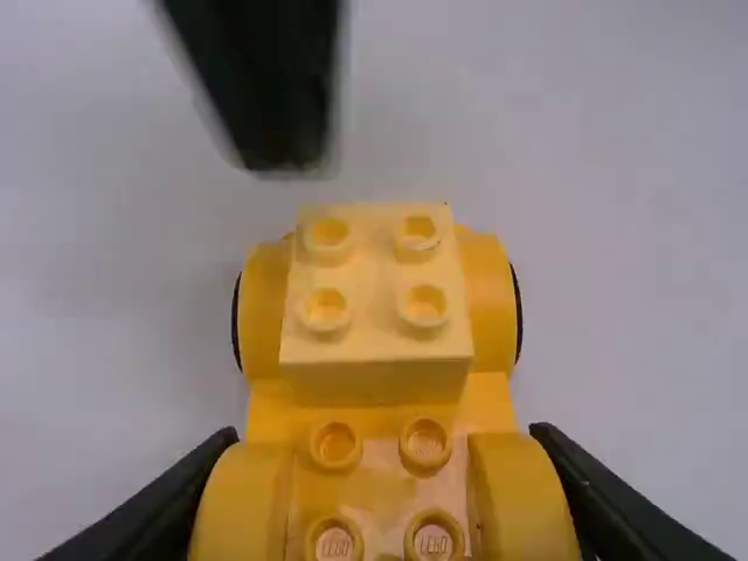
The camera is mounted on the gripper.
1. Compute the x-y correction (tool frame, no approach) needed to point the gripper at the block at (374, 269). Answer in centimetres. Round it. Leave out the unit. Count left and down as positive.
0, -4
